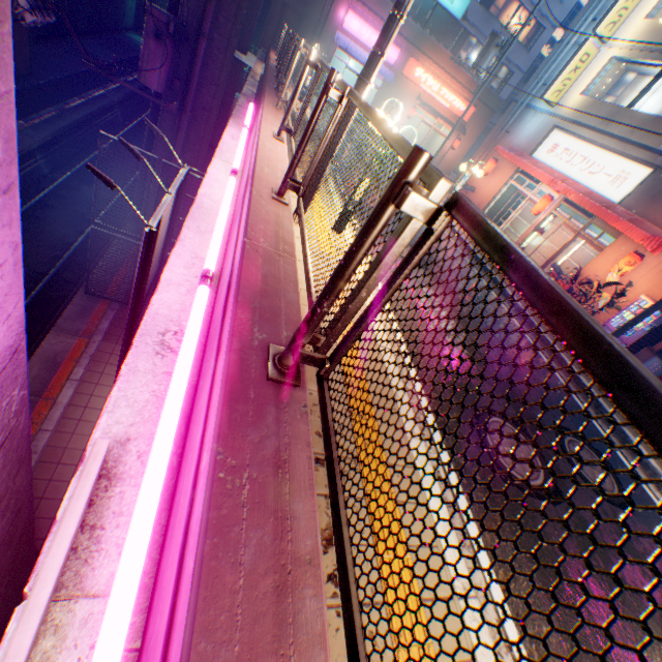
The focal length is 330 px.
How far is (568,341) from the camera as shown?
0.75m

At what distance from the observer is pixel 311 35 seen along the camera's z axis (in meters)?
23.3

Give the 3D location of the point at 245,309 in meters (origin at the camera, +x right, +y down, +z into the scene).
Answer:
(-0.55, -0.14, 2.14)

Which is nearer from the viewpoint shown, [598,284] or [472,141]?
[598,284]

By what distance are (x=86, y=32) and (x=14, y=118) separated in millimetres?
37731

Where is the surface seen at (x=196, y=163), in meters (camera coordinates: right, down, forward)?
(-4.78, -5.91, 11.71)

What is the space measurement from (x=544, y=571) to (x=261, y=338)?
157 inches

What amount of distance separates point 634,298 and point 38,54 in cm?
3309

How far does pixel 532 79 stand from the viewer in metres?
18.6

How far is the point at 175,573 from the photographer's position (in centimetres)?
136

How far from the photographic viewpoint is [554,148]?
16297mm

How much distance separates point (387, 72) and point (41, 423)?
30069 millimetres

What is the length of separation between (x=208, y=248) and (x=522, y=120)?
21.8 metres

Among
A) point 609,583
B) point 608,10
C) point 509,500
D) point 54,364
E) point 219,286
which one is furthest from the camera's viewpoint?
point 608,10

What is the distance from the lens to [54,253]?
1195cm

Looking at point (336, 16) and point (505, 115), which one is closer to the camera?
point (505, 115)

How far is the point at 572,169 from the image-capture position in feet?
49.8

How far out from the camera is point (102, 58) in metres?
24.8

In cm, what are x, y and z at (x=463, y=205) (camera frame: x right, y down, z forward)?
(48, -46, 120)

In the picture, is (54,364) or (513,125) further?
(513,125)

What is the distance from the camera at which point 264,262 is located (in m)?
2.66

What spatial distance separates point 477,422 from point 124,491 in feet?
14.8

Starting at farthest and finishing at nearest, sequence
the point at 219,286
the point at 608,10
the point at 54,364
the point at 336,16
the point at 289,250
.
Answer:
1. the point at 336,16
2. the point at 608,10
3. the point at 54,364
4. the point at 219,286
5. the point at 289,250
